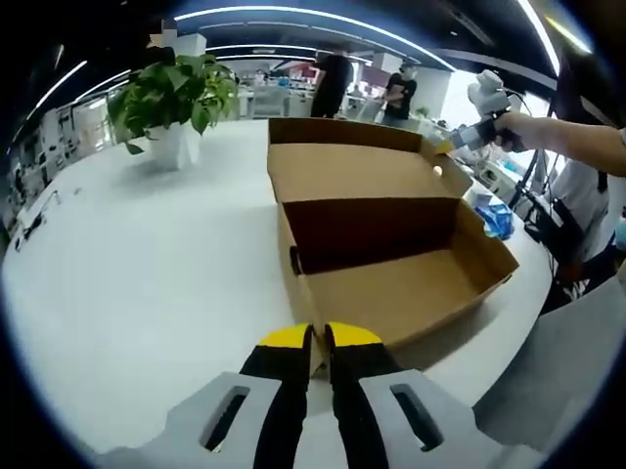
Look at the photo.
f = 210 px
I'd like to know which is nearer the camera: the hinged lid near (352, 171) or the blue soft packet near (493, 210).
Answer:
Pretty sure it's the hinged lid.
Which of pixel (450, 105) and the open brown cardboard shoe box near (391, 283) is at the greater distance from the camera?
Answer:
It's pixel (450, 105).
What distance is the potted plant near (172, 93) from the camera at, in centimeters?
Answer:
Looks like 26.5 cm.
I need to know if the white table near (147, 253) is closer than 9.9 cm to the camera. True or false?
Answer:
False.
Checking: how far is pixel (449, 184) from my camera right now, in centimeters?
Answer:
29.8 cm from the camera.
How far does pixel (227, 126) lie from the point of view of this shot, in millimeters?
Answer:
That's 772 mm.
